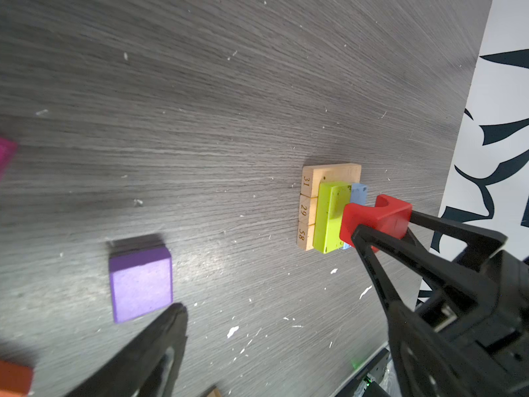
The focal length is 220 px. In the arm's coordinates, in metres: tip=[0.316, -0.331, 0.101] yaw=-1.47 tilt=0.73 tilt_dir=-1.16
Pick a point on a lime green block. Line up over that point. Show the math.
Lime green block: at (335, 192)
Going straight down, the gripper lands at: (205, 242)
Offset right in the image ≈ 0.104 m
Offset up in the image ≈ 0.022 m
Image right, in the arm's axes = (cos(yaw), sin(yaw)) = (cos(-1.47), sin(-1.47)) = (0.101, -0.995)
Image up, in the arm's axes = (-sin(yaw), cos(yaw)) = (0.995, 0.101)
Move = offset right × image right + offset up × image up = 0.104 × (0.101, -0.995) + 0.022 × (0.995, 0.101) = (0.032, -0.101) m
Target = tip + move = (0.316, -0.331) + (0.032, -0.101) = (0.348, -0.432) m
Distance to move = √(0.032² + (-0.101)²) = 0.106 m
Lined up before moving (within 0.02 m)? 0.106 ≥ 0.02, so no
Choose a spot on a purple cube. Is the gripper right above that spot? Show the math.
Purple cube: at (141, 277)
Going straight down, the gripper lands at: (205, 242)
Offset right in the image ≈ -0.041 m
Offset up in the image ≈ 0.000 m
Image right, in the arm's axes = (cos(yaw), sin(yaw)) = (cos(-1.47), sin(-1.47)) = (0.101, -0.995)
Image up, in the arm's axes = (-sin(yaw), cos(yaw)) = (0.995, 0.101)
Move = offset right × image right + offset up × image up = -0.041 × (0.101, -0.995) + 0.000 × (0.995, 0.101) = (-0.004, 0.041) m
Target = tip + move = (0.316, -0.331) + (-0.004, 0.041) = (0.312, -0.290) m
Distance to move = √((-0.004)² + 0.041²) = 0.041 m
Lined up (within 0.02 m)? 0.041 ≥ 0.02, so no
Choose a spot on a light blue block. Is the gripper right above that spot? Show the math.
Light blue block: at (359, 189)
Going straight down, the gripper lands at: (205, 242)
Offset right in the image ≈ 0.142 m
Offset up in the image ≈ 0.018 m
Image right, in the arm's axes = (cos(yaw), sin(yaw)) = (cos(-1.47), sin(-1.47)) = (0.101, -0.995)
Image up, in the arm's axes = (-sin(yaw), cos(yaw)) = (0.995, 0.101)
Move = offset right × image right + offset up × image up = 0.142 × (0.101, -0.995) + 0.018 × (0.995, 0.101) = (0.032, -0.139) m
Target = tip + move = (0.316, -0.331) + (0.032, -0.139) = (0.348, -0.470) m
Distance to move = √(0.032² + (-0.139)²) = 0.143 m
Lined up (within 0.02 m)? 0.143 ≥ 0.02, so no
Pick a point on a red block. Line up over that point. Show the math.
Red block: at (387, 217)
Going straight down, the gripper lands at: (205, 242)
Offset right in the image ≈ 0.106 m
Offset up in the image ≈ 0.013 m
Image right, in the arm's axes = (cos(yaw), sin(yaw)) = (cos(-1.47), sin(-1.47)) = (0.101, -0.995)
Image up, in the arm's axes = (-sin(yaw), cos(yaw)) = (0.995, 0.101)
Move = offset right × image right + offset up × image up = 0.106 × (0.101, -0.995) + 0.013 × (0.995, 0.101) = (0.024, -0.104) m
Target = tip + move = (0.316, -0.331) + (0.024, -0.104) = (0.340, -0.435) m
Distance to move = √(0.024² + (-0.104)²) = 0.107 m
Lined up before moving (within 0.02 m)? 0.107 ≥ 0.02, so no
